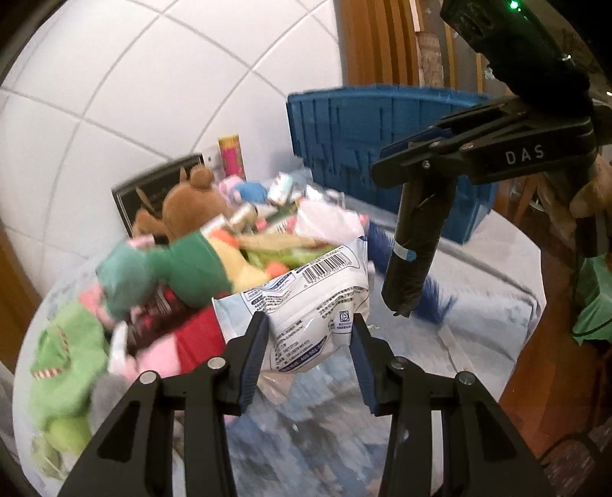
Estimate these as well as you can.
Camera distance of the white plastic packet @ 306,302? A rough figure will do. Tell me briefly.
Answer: Roughly 12 cm from the viewpoint.
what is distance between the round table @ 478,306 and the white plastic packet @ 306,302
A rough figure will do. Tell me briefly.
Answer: About 33 cm apart.
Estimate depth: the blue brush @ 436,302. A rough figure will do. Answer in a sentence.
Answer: I'd estimate 30 cm.
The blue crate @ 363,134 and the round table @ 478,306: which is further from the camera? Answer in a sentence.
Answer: The blue crate is further away.
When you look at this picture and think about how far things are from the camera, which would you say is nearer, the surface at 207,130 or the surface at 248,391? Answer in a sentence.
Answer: The closer one is the surface at 248,391.
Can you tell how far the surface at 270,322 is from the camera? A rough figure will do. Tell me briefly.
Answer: 12 cm from the camera.
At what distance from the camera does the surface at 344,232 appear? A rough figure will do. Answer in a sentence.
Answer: It's 33 cm away.
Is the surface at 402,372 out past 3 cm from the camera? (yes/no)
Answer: Yes
